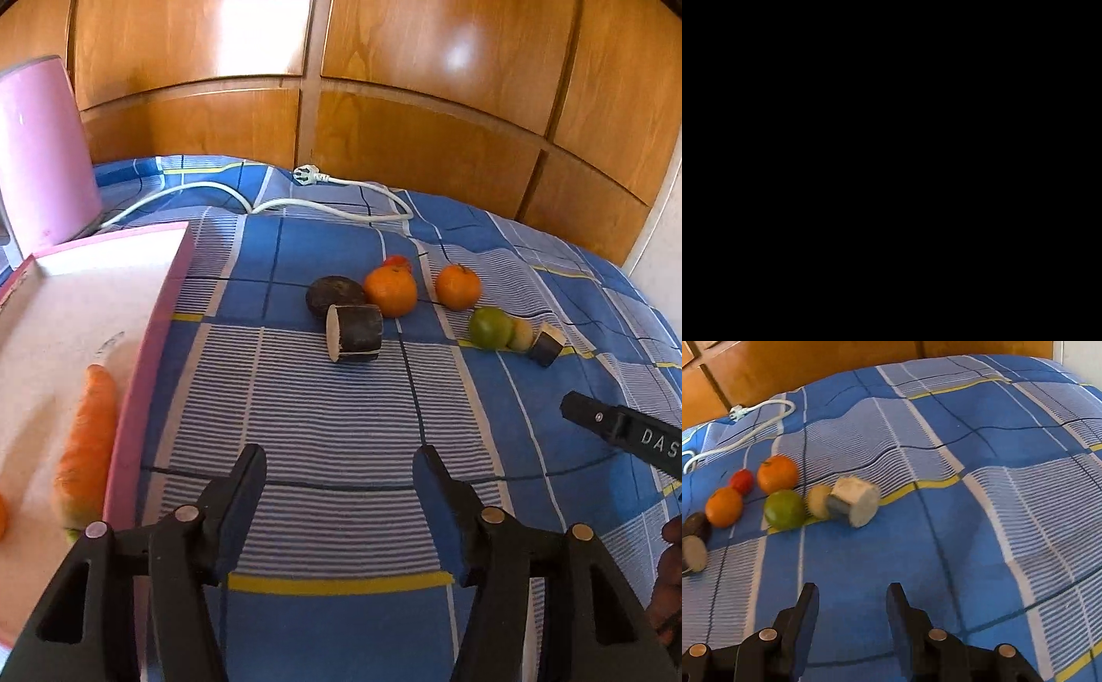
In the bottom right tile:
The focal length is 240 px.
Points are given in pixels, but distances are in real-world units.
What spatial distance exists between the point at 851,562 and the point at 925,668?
0.093 meters

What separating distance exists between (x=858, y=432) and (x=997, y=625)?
213 millimetres

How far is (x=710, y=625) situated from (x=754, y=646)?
0.116 metres

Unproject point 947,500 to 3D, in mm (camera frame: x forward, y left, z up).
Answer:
(166, -39, 8)

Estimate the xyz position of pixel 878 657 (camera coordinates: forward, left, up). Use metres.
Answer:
(0.107, 0.004, -0.075)

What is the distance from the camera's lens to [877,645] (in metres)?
0.111

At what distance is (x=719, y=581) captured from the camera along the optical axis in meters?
0.150

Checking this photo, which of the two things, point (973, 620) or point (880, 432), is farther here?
point (880, 432)

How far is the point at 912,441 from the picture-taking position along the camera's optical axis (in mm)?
219

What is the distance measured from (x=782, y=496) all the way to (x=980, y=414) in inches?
8.31

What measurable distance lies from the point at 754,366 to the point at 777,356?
4.8 centimetres

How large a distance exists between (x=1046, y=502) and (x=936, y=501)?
0.290 ft

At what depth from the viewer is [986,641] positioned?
0.335ft

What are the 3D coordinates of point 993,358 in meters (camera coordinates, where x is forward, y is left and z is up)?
(0.353, -0.204, 0.286)

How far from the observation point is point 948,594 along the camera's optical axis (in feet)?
0.400

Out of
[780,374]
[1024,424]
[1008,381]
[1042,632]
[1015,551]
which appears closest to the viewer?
[1042,632]

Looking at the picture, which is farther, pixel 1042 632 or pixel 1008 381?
pixel 1008 381

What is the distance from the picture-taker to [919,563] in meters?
0.140

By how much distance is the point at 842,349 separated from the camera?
1.151 feet

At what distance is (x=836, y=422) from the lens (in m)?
0.261

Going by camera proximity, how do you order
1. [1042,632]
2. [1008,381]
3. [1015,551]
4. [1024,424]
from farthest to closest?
[1008,381] > [1024,424] > [1015,551] > [1042,632]

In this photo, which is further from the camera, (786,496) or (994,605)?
(786,496)

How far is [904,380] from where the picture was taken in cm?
31.4
